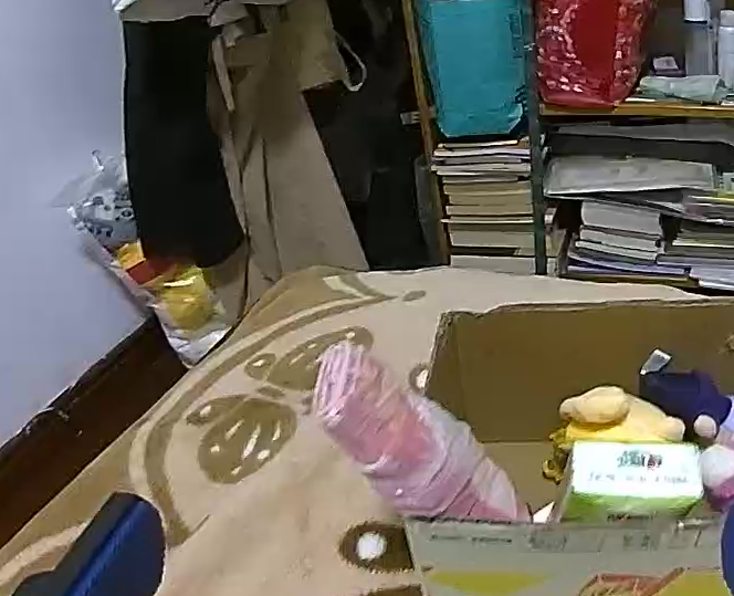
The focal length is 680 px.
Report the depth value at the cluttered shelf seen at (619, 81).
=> 103.1 cm
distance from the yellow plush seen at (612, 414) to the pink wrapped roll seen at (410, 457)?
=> 12.0 cm
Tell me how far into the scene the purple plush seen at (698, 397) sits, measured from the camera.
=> 32.7 cm
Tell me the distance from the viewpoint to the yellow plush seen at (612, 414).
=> 31.5 cm
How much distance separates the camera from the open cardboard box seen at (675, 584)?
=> 26.7 cm
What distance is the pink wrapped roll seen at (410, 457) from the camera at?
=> 25.5 cm
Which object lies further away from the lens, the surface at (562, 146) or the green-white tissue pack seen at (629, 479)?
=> the surface at (562, 146)
